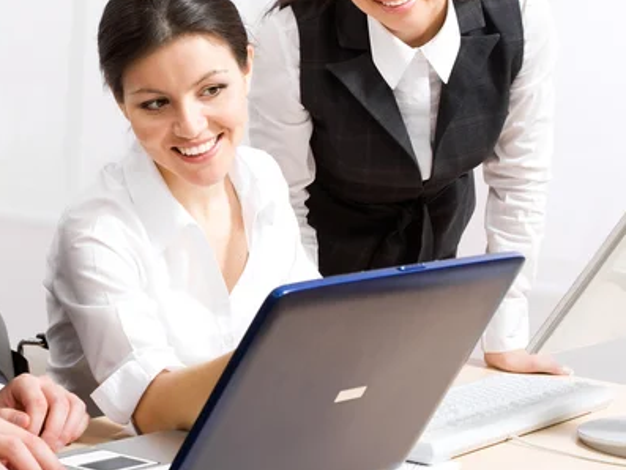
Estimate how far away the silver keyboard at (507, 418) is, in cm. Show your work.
Edge pixels: (406, 458), (611, 390)
Actual span ≈ 21.4 cm
Span in the image = √((611 - 406)² + (458 - 390)²) = 216 px
Focal length ≈ 2540 px
Distance = focal length × actual span / span in the image = 2540 × 21.4 / 216 = 251.6 cm
